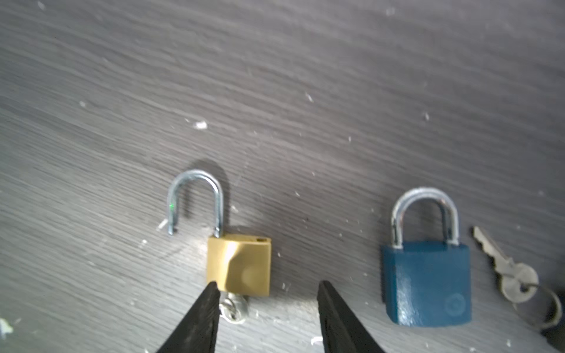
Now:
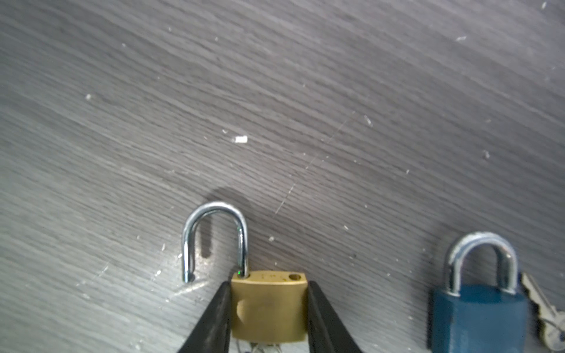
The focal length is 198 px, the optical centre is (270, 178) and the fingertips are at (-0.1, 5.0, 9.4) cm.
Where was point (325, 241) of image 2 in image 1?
[280, 207]
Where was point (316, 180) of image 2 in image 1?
[268, 154]
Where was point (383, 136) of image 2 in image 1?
[324, 110]
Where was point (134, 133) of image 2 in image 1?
[118, 129]
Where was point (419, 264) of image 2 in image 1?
[369, 223]
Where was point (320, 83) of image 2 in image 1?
[264, 70]
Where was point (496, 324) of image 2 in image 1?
[437, 271]
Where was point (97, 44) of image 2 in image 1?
[86, 61]
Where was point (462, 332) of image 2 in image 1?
[404, 280]
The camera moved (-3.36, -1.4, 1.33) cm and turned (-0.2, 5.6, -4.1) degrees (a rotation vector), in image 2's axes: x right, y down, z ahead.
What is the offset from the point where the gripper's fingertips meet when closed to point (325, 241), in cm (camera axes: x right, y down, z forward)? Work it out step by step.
Match in image 1: (280, 207)
Lens distortion: small
With the camera's turn undone = (280, 207) rotated by (0.2, -5.6, 4.1) degrees = (259, 206)
Parallax in x = 259 - 325 = -66 px
Pixels from centre = 259 - 270 = -11 px
Depth = (focal length * move right - pixels from centre * move ahead) / parallax = (198 * (-3.36) - (-11) * 1.33) / (-66) = (-665.28 - (-14.63)) / (-66) = -650.65 / (-66) = 9.9 cm
Right of the camera: about 2.8 cm
Down from the camera: about 2.9 cm
Offset = (right, down, depth) - fingertips = (2.8, 2.9, 9.9) - (-0.1, 5.0, 9.4) = (2.9, -2.1, 0.5) cm
Between the fingers? maybe
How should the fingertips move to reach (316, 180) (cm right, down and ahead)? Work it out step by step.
Match in image 1: (268, 154)
Lens distortion: small
With the camera's turn undone = (268, 154) rotated by (0.2, -5.6, 4.1) degrees = (250, 152)
Parallax in x = 250 - 316 = -66 px
Pixels from centre = 250 - 270 = -20 px
Depth = (focal length * move right - pixels from centre * move ahead) / parallax = (198 * (-3.36) - (-20) * 1.33) / (-66) = (-665.28 - (-26.6)) / (-66) = -638.68 / (-66) = 9.7 cm
Right of the camera = (x - centre x) * depth / focal length = (316 - 270) * 9.7 / 198 = 2.3 cm
Down from the camera = (y - centre y) * depth / focal length = (180 - 178) * 9.7 / 198 = 0.1 cm
Offset = (right, down, depth) - fingertips = (2.3, 0.1, 9.7) - (-0.1, 5.0, 9.4) = (2.4, -4.9, 0.3) cm
Between the fingers? no
